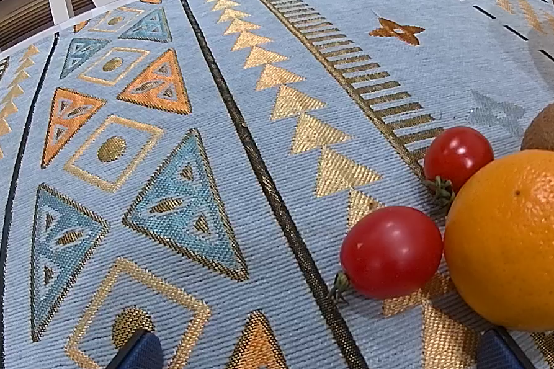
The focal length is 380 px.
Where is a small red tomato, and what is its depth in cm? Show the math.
Position in the image: (393, 250)
Opposite edges: (384, 207), (398, 296)
Size in pixels = √((398 − 384)² + (296 − 207)²) = 90 px
Actual size ≈ 2.8 cm
Depth = focal length × actual size ÷ size in pixels = 380 × 2.8 ÷ 90 = 11.8 cm
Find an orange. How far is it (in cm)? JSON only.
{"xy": [534, 227], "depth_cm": 8.7}
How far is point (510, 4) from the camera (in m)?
0.288
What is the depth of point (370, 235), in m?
0.113
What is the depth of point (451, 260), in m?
0.101
